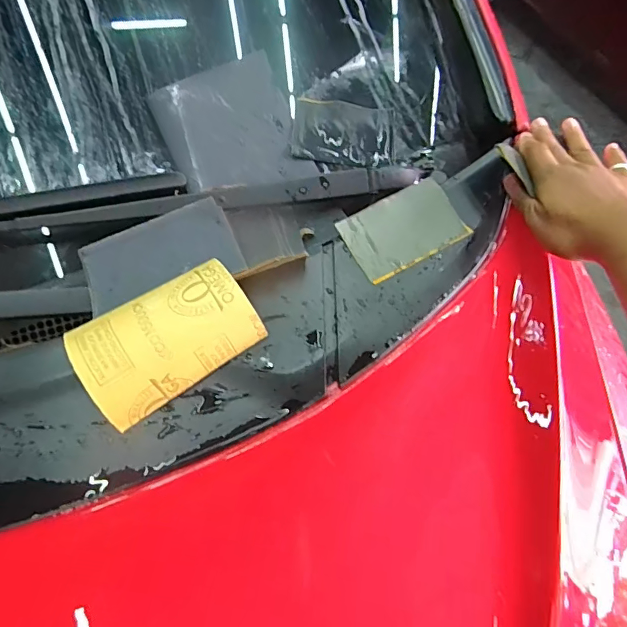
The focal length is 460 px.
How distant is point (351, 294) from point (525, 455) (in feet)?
0.67

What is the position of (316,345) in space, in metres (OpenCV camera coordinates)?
(0.003, 0.027, 0.390)

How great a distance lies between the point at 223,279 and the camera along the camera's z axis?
379 millimetres

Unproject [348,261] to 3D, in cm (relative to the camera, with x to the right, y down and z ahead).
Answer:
(3.3, -4.9, 43.1)

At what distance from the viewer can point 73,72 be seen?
1.603 feet

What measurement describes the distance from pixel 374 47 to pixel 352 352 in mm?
380

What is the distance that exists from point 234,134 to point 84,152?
0.518 feet

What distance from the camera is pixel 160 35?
0.50 m

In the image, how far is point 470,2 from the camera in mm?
546

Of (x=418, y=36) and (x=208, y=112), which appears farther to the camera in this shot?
(x=418, y=36)

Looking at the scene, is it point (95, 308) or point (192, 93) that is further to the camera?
point (192, 93)

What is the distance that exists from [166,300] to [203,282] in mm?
33

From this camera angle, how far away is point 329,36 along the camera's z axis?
532 mm

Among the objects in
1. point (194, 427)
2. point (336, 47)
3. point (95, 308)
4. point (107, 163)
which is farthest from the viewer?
point (336, 47)

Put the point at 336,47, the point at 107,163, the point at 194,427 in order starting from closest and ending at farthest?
1. the point at 194,427
2. the point at 107,163
3. the point at 336,47

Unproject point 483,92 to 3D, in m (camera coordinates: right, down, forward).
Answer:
(0.200, -0.261, 0.538)

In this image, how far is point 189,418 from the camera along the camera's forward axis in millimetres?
370

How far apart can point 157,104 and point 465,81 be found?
359 mm

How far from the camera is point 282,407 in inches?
14.63

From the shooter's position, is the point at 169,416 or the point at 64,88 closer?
the point at 169,416

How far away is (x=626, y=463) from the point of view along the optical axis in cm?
43.8

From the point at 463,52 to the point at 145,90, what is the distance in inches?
14.68

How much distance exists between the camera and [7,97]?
0.47 metres
